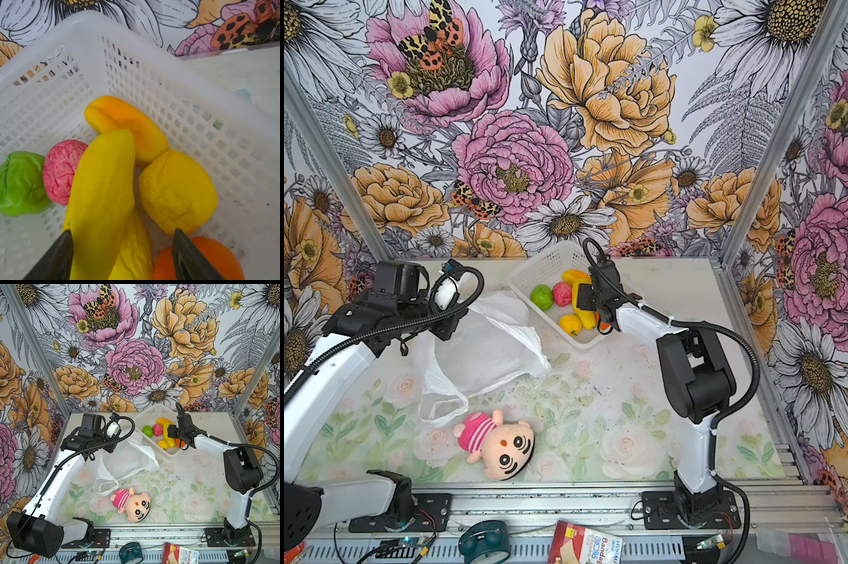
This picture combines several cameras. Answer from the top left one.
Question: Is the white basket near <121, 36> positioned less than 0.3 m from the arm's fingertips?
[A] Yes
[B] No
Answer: [A]

